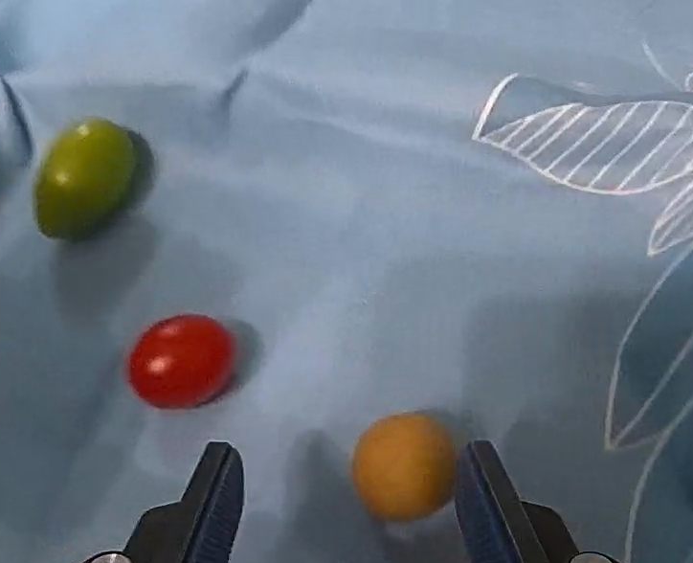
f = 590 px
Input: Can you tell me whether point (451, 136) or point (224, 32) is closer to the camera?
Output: Point (451, 136).
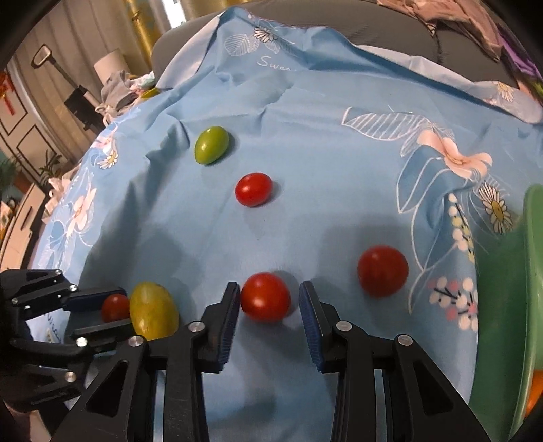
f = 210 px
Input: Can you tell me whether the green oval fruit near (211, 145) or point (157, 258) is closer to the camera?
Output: Point (157, 258).
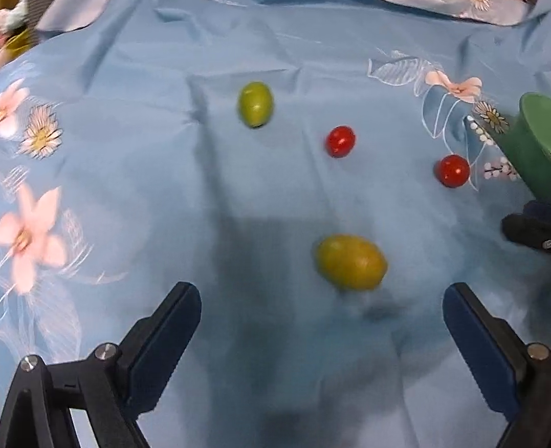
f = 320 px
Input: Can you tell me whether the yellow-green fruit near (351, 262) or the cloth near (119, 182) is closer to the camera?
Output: The yellow-green fruit.
